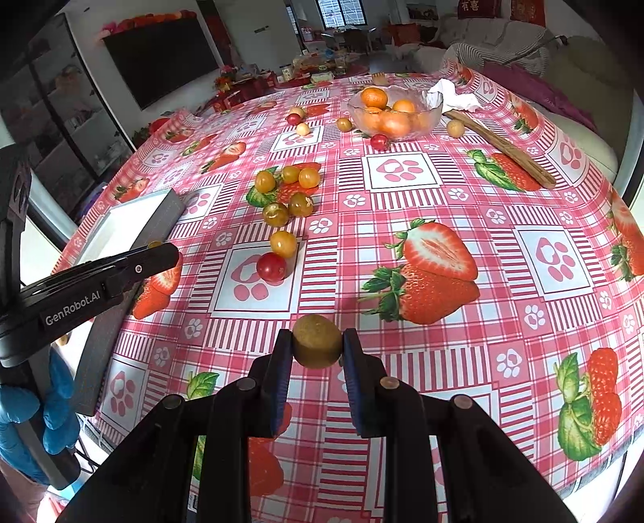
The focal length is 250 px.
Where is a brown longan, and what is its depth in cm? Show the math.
Pixel: (317, 342)
Edge pixels: (316, 314), (319, 369)
Apparent span = sqrt((319 - 316)**2 + (369 - 314)**2) = 55 px
True span ~ 2.6 cm
Distance = focal length * true span / apparent span = 250 * 2.6 / 55 = 11.8 cm
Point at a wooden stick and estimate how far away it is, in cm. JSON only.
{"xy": [503, 149], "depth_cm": 20.5}
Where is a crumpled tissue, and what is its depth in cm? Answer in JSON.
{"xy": [451, 96], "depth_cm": 26.4}
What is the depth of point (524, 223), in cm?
15.5
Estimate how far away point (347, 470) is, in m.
0.101
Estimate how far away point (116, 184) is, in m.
0.377
